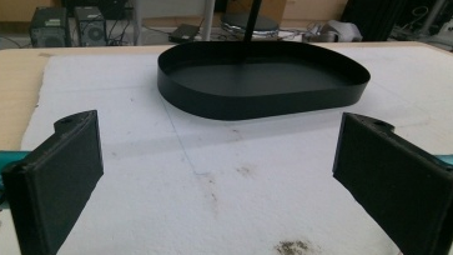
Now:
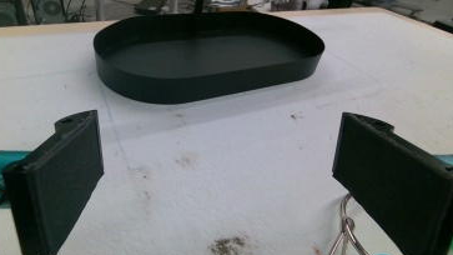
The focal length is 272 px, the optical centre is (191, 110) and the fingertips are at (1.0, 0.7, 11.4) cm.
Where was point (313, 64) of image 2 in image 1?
[359, 92]
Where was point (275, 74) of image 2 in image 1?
[323, 98]
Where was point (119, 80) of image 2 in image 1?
[180, 96]
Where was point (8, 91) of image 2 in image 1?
[84, 101]
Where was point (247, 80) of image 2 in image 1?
[297, 103]
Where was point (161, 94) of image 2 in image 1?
[217, 110]
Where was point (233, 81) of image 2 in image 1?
[285, 103]
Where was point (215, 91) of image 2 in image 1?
[266, 111]
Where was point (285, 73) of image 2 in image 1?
[331, 98]
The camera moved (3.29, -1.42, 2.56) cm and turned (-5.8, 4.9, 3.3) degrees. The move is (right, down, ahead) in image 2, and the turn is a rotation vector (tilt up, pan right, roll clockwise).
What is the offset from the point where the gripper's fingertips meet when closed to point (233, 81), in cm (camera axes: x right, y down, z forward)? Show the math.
Same point in image 1: (285, 103)
Lens distortion: small
With the camera's turn undone = (285, 103) rotated by (5.8, -4.9, -3.3) degrees = (259, 71)
Parallax in x = 259 - 233 = 26 px
Pixels from centre = 259 - 191 = 68 px
Depth = (focal length * move right - pixels from centre * move ahead) / parallax = (272 * 3.29 - 68 * 2.56) / 26 = (894.88 - 174.08) / 26 = 720.8 / 26 = 27.7 cm
Right of the camera = (x - centre x) * depth / focal length = (233 - 191) * 27.7 / 272 = 4.3 cm
Down from the camera = (y - centre y) * depth / focal length = (81 - 110) * 27.7 / 272 = -3.0 cm
From the fingertips = (right, down, depth) - fingertips = (4.3, -3.0, 27.7) - (1.0, 0.7, 11.4) = (3.3, -3.7, 16.3) cm
If I closed now, would that point be between the fingertips? no
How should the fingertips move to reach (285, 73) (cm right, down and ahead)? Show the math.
Same point in image 1: (331, 98)
Lens distortion: small, but the shift is too small to rely on once the turn is undone
Depth by eye ~ 31.0 cm
Right of the camera = (x - centre x) * depth / focal length = (285 - 191) * 31.0 / 272 = 10.7 cm
Down from the camera = (y - centre y) * depth / focal length = (73 - 110) * 31.0 / 272 = -4.2 cm
From the fingertips = (right, down, depth) - fingertips = (10.7, -4.2, 31.0) - (1.0, 0.7, 11.4) = (9.7, -4.9, 19.6) cm
If I closed now, would that point be between the fingertips? no
